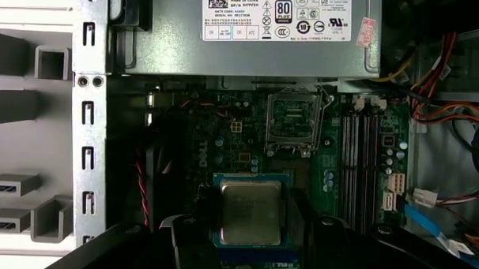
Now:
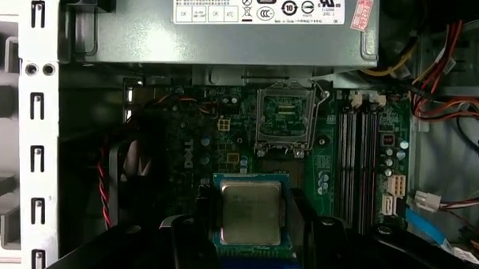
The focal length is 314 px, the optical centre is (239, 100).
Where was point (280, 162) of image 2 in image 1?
[288, 161]
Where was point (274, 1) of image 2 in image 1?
[290, 21]
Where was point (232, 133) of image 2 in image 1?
[244, 135]
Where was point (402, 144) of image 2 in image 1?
[402, 145]
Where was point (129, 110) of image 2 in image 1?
[149, 113]
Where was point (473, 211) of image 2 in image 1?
[467, 206]
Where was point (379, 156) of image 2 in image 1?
[380, 156]
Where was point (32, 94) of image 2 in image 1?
[83, 102]
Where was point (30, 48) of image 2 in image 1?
[82, 63]
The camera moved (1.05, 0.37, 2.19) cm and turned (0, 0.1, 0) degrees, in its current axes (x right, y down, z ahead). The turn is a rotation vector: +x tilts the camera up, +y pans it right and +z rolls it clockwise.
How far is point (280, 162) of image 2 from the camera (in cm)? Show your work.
Same point in image 1: (288, 161)
Lens distortion: small
Corrected for the turn = (288, 161) rotated by (0, -0.1, 0) degrees = (287, 161)
Parallax in x = 287 - 280 = 7 px, too small to triangulate
Estimated depth: about 28.5 cm
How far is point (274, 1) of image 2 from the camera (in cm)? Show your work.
Same point in image 1: (290, 21)
Lens distortion: small
Corrected for the turn = (290, 21) rotated by (0, -0.1, 0) degrees = (289, 21)
Parallax in y = 21 - 1 = 20 px
Pixels from centre = 21 - 100 = -79 px
Depth = (focal length * move down - pixels from centre * move ahead) / parallax = (314 * 0.37 - (-79) * 2.19) / 20 = (116.18 - (-173.01)) / 20 = 289.19 / 20 = 14.5 cm
